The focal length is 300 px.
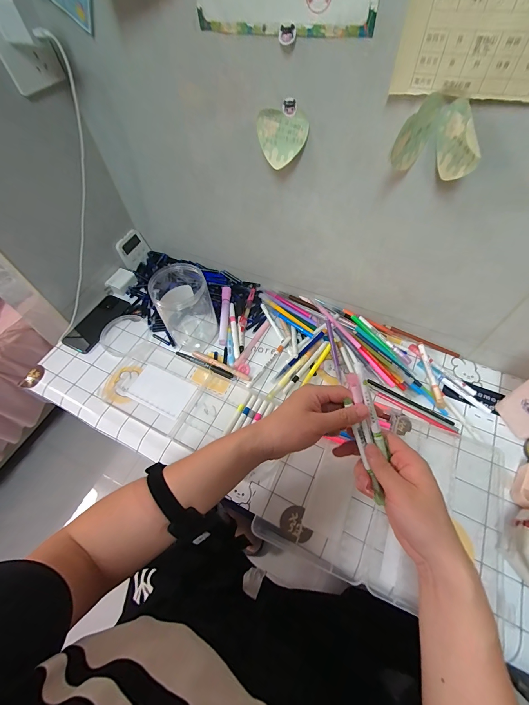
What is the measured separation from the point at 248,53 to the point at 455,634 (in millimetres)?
654

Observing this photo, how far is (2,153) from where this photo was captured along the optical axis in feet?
2.105

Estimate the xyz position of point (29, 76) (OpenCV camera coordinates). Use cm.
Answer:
(-36.6, -43.0, 46.5)

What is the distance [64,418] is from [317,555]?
1.305 m

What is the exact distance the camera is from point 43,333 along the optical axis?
1068 mm

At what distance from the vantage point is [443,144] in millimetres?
336

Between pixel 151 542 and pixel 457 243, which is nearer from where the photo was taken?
pixel 151 542

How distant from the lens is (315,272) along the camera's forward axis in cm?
60.1

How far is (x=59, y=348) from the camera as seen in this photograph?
2.054ft

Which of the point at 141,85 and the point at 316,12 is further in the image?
the point at 141,85

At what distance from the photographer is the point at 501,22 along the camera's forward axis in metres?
0.255

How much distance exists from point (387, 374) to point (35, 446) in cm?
144.5

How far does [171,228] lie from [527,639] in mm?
904

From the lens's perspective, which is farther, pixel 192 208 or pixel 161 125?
pixel 192 208

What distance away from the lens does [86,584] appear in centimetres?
31.1

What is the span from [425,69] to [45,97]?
59.2cm

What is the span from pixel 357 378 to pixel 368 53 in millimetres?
348

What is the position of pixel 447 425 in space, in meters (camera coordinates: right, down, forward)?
(0.308, 0.123, 0.502)

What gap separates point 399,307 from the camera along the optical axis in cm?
55.1

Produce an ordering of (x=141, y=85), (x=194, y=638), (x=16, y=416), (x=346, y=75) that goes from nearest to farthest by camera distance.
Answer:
(x=194, y=638), (x=346, y=75), (x=141, y=85), (x=16, y=416)

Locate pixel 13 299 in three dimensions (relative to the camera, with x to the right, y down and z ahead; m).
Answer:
(-0.864, -0.181, 1.026)

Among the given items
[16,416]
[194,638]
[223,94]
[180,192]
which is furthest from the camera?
[16,416]

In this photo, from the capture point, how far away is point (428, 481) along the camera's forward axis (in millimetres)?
319
